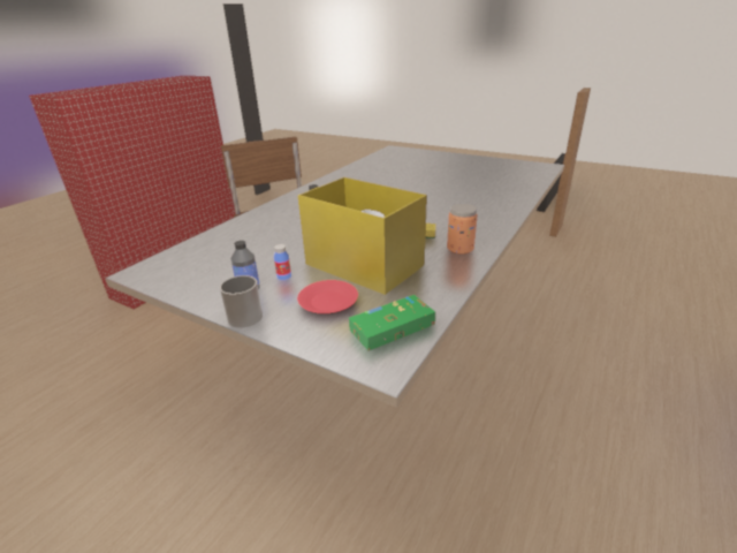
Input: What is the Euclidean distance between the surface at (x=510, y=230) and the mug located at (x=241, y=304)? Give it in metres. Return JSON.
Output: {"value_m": 0.94}
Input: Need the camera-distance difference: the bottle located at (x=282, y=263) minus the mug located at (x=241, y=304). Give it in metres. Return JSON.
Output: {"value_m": 0.20}
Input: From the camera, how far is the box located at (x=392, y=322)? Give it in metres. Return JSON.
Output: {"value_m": 1.00}
